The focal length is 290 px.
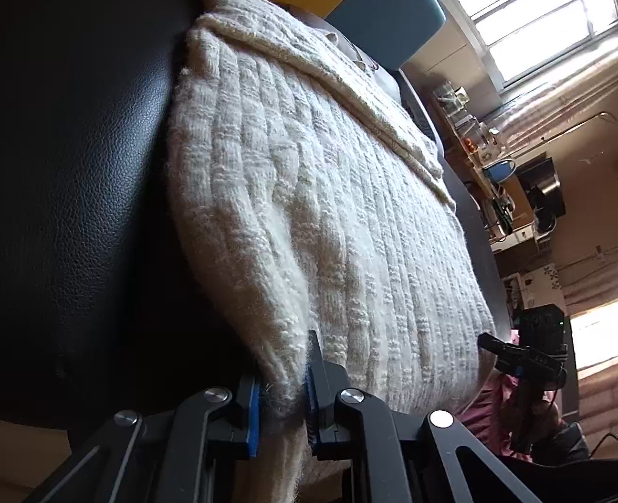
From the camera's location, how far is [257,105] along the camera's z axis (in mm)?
174

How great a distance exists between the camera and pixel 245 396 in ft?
0.26

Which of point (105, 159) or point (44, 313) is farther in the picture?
point (105, 159)

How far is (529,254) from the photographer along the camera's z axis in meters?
2.23

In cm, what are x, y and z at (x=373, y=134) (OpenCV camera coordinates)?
(7.4, -12.9, 30.3)

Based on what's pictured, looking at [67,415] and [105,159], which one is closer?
[67,415]

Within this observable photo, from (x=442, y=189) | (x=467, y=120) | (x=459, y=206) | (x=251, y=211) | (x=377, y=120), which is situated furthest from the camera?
(x=467, y=120)

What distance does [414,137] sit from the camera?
0.39 m

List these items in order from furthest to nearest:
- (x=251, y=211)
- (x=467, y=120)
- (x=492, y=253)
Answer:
1. (x=467, y=120)
2. (x=492, y=253)
3. (x=251, y=211)

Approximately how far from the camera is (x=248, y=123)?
6.30 inches

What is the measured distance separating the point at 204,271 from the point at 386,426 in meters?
0.09

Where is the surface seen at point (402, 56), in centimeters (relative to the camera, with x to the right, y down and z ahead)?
(39.6, -78.1, 94.3)

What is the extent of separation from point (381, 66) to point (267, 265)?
3.848 ft

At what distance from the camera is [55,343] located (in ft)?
0.23

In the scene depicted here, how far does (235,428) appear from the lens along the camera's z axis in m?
0.07

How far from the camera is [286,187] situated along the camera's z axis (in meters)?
0.16

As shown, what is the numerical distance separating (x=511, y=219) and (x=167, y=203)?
2260 mm

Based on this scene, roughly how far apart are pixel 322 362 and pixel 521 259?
118.92 inches

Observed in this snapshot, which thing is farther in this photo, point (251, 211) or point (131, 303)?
point (251, 211)

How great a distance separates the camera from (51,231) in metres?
0.08

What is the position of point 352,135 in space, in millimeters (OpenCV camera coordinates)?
(43, -108, 257)

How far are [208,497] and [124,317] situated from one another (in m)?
0.08

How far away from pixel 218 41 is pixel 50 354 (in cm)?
22.7
